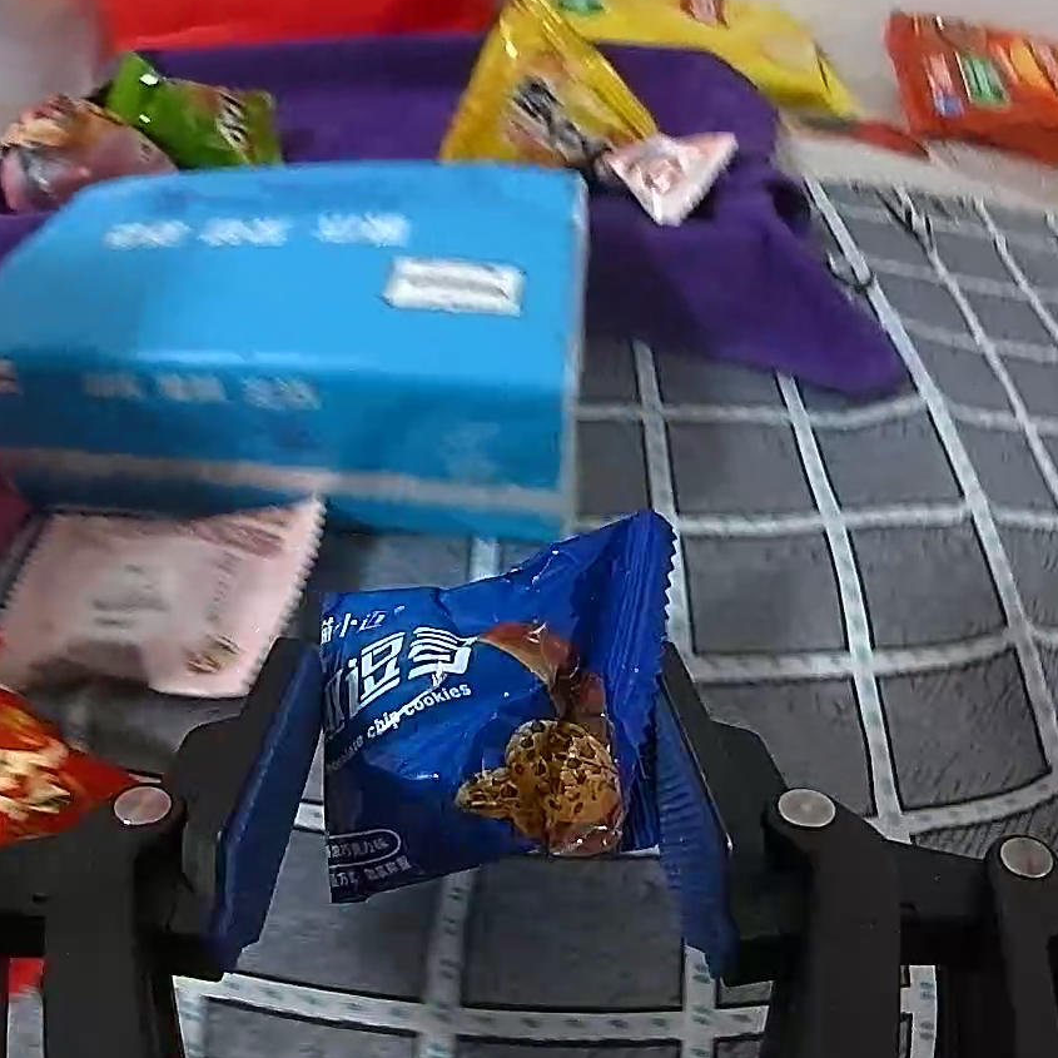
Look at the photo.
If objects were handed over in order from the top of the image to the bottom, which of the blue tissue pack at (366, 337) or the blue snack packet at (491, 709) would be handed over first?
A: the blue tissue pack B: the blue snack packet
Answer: A
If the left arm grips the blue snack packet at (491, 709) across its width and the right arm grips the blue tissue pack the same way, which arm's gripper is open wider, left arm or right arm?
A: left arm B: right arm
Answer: B
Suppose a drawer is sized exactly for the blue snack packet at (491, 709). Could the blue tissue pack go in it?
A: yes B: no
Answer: B
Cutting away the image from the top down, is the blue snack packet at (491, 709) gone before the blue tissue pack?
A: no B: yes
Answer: A
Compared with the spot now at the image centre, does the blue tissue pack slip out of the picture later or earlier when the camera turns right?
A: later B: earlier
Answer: B
